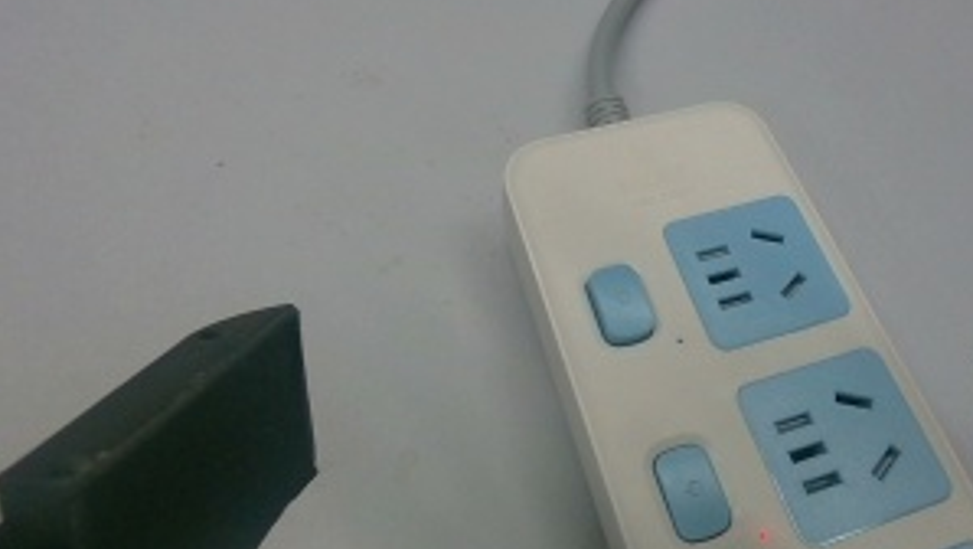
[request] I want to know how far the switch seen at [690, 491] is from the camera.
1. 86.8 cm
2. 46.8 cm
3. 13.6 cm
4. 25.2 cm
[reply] 3.
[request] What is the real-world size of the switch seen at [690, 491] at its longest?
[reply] 1.8 cm
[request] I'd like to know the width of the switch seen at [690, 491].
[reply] 1.0 cm
